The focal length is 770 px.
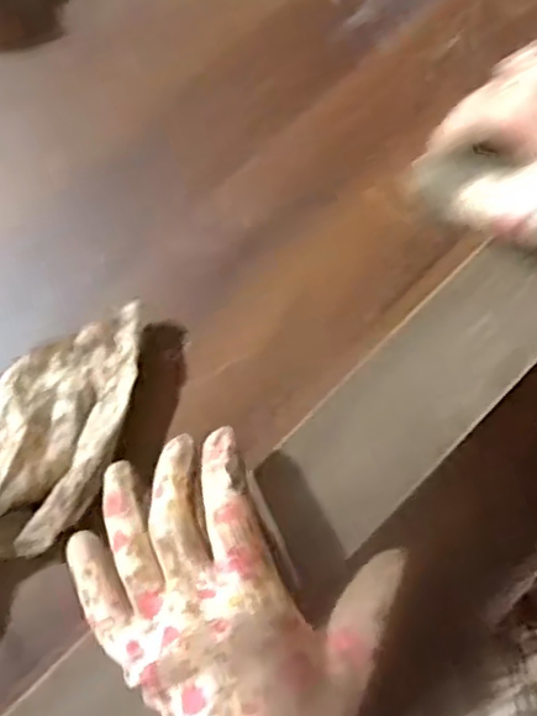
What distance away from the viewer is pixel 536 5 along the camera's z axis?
52.4cm

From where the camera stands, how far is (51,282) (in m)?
0.508

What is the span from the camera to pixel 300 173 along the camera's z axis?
0.515 metres

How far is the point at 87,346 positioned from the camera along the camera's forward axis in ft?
1.587

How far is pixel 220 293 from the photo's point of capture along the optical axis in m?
0.501

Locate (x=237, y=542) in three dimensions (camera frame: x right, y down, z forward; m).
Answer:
(-0.012, 0.076, 0.327)

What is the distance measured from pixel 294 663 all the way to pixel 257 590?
32 mm

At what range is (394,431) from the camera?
1.293 feet

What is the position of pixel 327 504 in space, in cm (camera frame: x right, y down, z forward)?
(2.9, 7.0, 38.1)

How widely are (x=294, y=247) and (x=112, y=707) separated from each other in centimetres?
28.6

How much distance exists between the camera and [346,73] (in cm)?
52.0

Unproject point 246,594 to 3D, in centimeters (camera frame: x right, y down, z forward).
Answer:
(-0.9, 9.5, 32.0)

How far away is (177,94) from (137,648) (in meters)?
0.349

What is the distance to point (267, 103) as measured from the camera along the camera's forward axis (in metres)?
0.518

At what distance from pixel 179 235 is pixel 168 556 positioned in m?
0.240

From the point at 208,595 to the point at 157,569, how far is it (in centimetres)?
3.0

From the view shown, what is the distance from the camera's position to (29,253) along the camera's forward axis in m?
0.509
